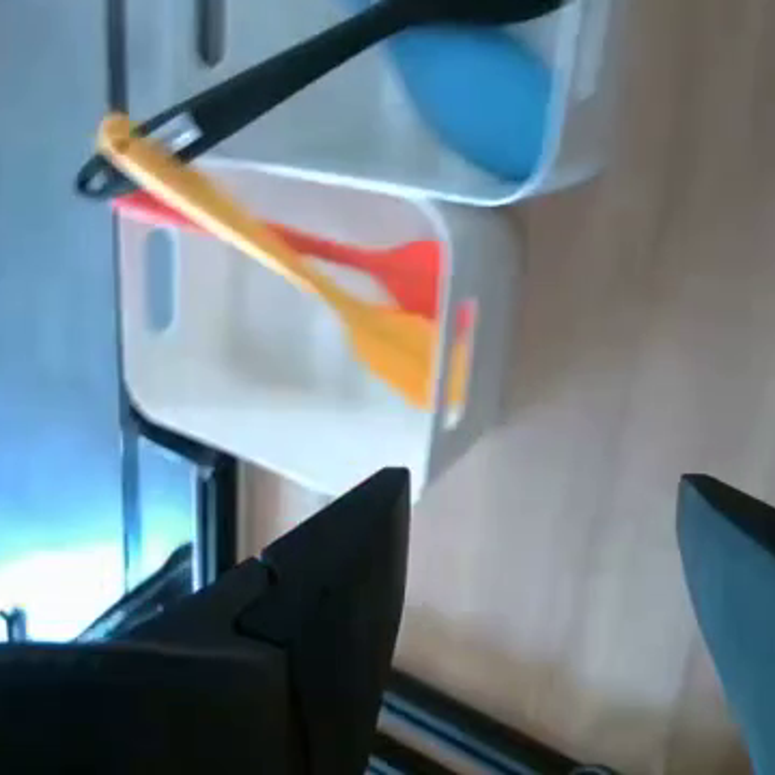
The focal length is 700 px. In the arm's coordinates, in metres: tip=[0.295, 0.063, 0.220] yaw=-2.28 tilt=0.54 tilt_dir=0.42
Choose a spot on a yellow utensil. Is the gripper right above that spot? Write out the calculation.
Yellow utensil: at (390, 345)
Spot straight below the gripper: (748, 382)
Error right in the picture ≈ -0.169 m
Error up in the picture ≈ 0.013 m
Picture right, in the arm's axes = (cos(yaw), sin(yaw)) = (cos(-2.28), sin(-2.28)) = (-0.651, -0.759)
Picture up, in the arm's axes = (-sin(yaw), cos(yaw)) = (0.759, -0.651)
Move = error right × picture right + error up × picture up = -0.169 × (-0.651, -0.759) + 0.013 × (0.759, -0.651) = (0.120, 0.120) m
New position = tip + move = (0.295, 0.063) + (0.120, 0.120) = (0.415, 0.183) m
Distance to move = √(0.120² + 0.120²) = 0.170 m
Lined up (within 0.02 m)? 0.170 ≥ 0.02, so no
